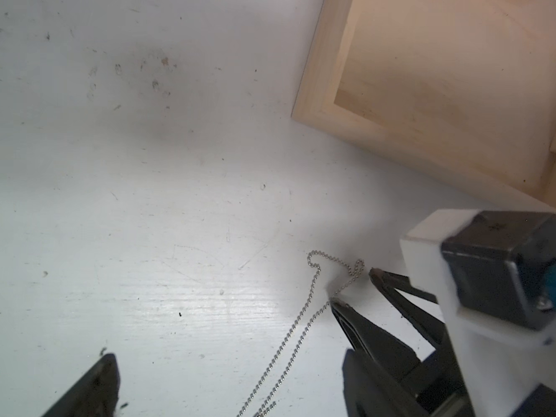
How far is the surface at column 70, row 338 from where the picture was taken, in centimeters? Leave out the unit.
16.0

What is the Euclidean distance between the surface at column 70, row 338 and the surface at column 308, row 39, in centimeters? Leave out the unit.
24.1

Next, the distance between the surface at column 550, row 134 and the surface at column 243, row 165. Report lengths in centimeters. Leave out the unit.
31.8

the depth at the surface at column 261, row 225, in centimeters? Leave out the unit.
20.4

